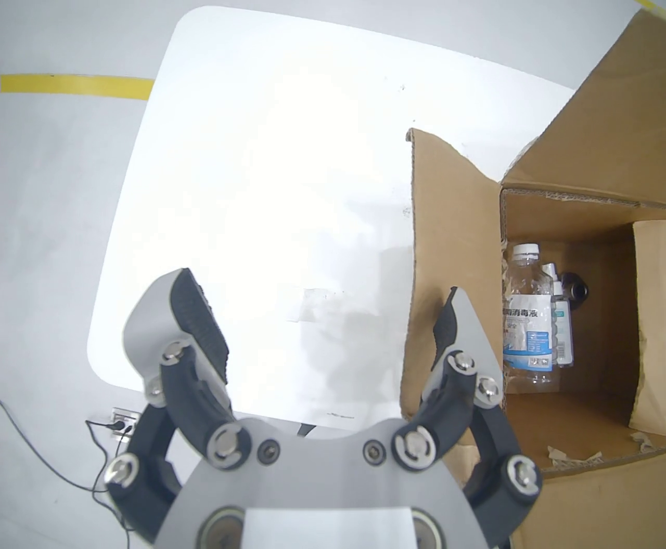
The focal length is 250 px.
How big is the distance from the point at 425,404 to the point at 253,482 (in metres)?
0.05

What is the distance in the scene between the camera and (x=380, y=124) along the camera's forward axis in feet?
1.16

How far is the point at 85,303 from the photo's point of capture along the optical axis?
2.935ft

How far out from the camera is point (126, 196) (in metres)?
0.33

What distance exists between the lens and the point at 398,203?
0.34 m

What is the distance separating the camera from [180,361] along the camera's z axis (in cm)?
7.7

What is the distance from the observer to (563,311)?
0.998ft

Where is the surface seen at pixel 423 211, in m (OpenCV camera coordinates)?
(0.054, -0.036, 0.134)

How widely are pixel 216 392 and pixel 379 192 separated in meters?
0.33

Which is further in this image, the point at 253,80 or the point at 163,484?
the point at 253,80

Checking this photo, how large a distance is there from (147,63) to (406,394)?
150.5 cm

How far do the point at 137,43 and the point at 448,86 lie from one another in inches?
54.05

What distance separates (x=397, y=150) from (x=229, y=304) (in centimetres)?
31.6

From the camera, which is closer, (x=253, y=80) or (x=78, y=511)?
(x=253, y=80)

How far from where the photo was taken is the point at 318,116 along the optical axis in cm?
35.2

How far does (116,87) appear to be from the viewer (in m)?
0.95

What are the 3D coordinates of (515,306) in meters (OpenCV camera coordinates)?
(0.234, 0.036, 0.295)

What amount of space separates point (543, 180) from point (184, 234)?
39.4cm

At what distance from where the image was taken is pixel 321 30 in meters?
0.36

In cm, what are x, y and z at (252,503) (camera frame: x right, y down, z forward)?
(-1.5, 4.7, 4.9)

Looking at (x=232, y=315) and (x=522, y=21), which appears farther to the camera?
(x=522, y=21)

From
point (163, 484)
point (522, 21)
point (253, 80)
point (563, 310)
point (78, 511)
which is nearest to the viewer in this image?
point (163, 484)

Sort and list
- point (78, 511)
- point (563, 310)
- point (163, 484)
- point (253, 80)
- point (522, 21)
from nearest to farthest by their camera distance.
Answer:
point (163, 484) < point (563, 310) < point (253, 80) < point (78, 511) < point (522, 21)
